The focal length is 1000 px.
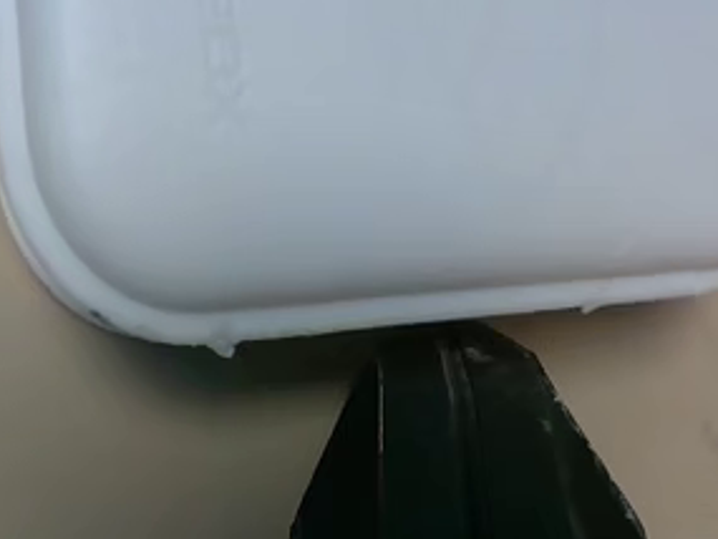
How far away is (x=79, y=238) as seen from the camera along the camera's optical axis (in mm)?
92

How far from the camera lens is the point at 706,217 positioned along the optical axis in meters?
0.104

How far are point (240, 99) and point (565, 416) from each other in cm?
4.3

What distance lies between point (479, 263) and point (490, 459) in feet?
0.067

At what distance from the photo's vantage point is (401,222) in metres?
0.095

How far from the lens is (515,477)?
0.086 meters

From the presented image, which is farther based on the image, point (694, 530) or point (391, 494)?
point (694, 530)

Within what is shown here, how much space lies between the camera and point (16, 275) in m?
0.106

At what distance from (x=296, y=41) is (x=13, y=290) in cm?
4.1

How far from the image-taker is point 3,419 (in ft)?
0.337

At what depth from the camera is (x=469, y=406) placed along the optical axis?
93 mm

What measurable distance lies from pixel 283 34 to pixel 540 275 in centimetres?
3.5

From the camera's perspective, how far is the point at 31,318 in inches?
4.16

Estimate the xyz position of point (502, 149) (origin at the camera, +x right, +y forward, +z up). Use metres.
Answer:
(0.014, 0.097, 0.012)

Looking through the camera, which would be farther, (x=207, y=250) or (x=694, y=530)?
(x=694, y=530)

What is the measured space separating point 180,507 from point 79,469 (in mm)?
11

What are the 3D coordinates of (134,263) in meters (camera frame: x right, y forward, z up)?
(-0.021, 0.092, 0.001)

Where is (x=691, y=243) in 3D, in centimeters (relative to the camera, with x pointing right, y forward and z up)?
(3.5, 10.4, 0.3)

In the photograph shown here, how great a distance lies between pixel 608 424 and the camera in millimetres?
127

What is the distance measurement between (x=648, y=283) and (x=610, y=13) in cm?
2.8
